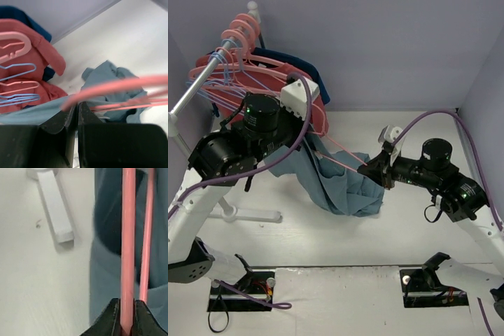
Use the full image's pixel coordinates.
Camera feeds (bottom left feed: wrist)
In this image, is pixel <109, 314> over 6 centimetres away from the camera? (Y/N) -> Y
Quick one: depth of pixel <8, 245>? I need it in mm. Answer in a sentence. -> From the lens, pixel <8, 245> is about 587 millimetres away.
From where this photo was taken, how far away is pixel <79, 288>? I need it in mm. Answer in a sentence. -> Pixel <79, 288> lies at roughly 533 millimetres from the camera.
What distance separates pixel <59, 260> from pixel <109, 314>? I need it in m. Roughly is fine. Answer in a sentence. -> The distance from pixel <59, 260> to pixel <109, 314> is 0.44 metres.
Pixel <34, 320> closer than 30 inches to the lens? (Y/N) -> Y
